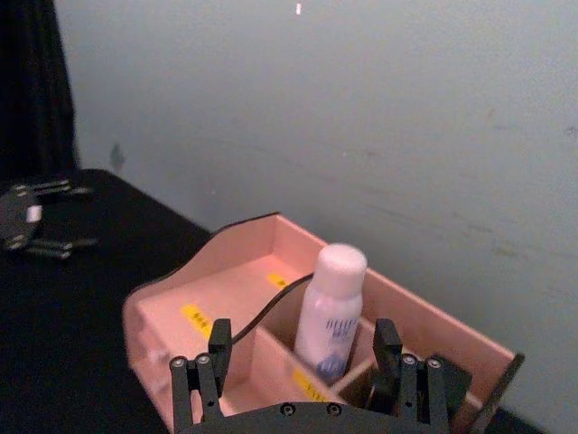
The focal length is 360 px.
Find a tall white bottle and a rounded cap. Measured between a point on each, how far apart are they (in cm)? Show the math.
Tall white bottle: at (331, 300), depth ~ 24.9 cm
Rounded cap: at (341, 264), depth ~ 24.0 cm
Offset across the image ~ 2.7 cm
Depth offset = 24.9 - 24.0 = 0.9 cm
Distance = sqrt(offset across the image**2 + depth offset**2) = sqrt(2.7**2 + 0.9**2) = 2.8 cm
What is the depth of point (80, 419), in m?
0.315
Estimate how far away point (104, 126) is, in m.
0.816
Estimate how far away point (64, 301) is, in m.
0.443
